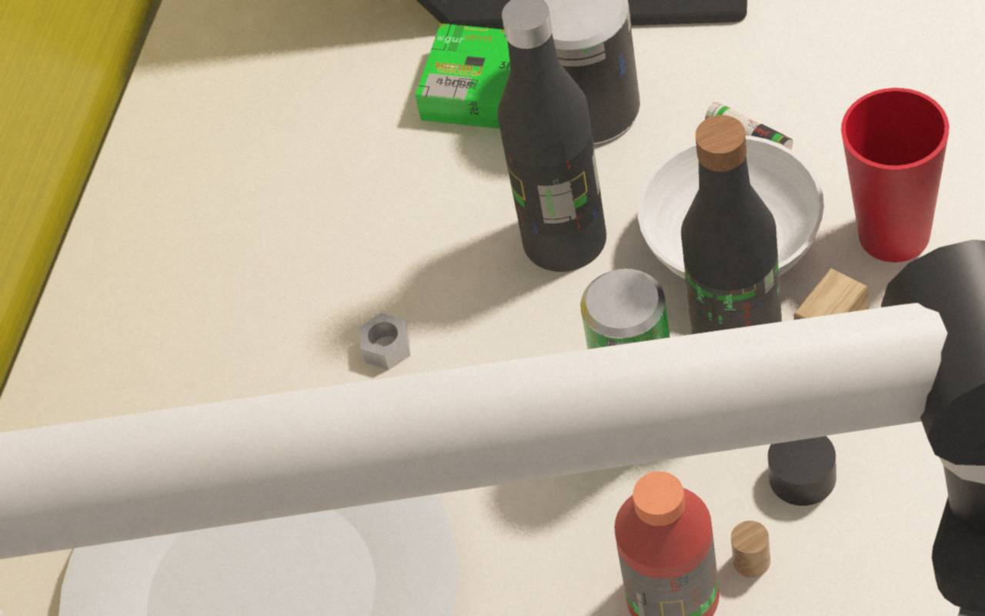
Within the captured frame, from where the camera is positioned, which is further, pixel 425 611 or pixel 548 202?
pixel 548 202

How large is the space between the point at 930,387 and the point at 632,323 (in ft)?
1.272

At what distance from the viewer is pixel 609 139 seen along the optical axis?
5.718 feet

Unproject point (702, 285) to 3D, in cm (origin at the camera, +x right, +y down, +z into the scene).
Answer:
(13.2, -1.4, 151.8)

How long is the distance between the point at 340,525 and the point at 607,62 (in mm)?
376

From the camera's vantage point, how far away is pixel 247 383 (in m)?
1.661

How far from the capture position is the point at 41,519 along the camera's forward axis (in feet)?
3.453

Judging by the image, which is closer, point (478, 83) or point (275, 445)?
point (275, 445)

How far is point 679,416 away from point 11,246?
0.744 m

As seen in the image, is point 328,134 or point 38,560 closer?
point 38,560

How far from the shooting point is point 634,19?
1804 millimetres

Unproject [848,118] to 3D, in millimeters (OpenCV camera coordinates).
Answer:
(235, -125, 1587)

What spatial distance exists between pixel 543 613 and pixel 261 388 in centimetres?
27.1

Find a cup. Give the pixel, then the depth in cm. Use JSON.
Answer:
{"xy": [895, 191], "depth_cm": 157.5}

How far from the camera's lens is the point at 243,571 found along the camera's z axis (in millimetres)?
1566

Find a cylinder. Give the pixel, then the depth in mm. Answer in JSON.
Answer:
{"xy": [750, 548], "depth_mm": 1497}

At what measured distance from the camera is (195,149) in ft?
5.891

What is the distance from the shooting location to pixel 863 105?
5.234ft

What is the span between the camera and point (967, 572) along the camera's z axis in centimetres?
121.7
